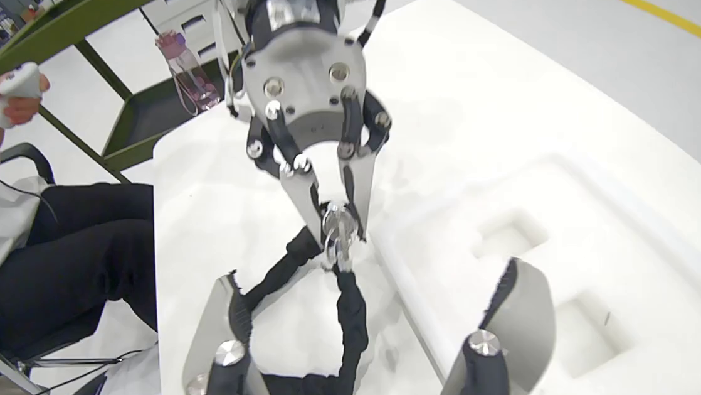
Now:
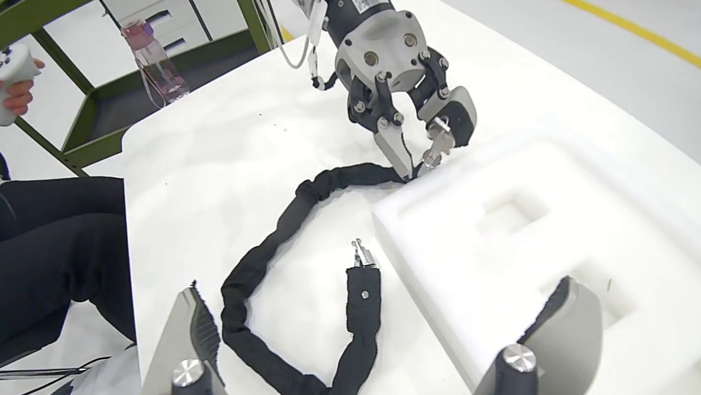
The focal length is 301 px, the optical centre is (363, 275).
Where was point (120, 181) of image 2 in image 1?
[150, 188]
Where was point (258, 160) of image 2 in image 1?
hidden
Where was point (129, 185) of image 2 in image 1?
[158, 192]
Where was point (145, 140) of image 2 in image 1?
[174, 148]
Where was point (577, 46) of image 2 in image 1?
[614, 42]
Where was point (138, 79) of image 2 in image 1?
[172, 86]
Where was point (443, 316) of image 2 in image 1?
[434, 340]
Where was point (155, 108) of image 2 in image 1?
[187, 116]
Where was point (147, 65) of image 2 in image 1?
[179, 73]
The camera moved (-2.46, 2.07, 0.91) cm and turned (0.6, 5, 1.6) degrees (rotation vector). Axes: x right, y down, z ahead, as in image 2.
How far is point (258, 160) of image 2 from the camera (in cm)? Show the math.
Same point in image 1: hidden, so can't triangulate
Estimated depth ≈ 39.5 cm
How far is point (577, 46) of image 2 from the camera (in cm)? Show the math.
Same point in image 1: (614, 42)
Lens distortion: too large to triangulate
Estimated depth ≈ 132.1 cm
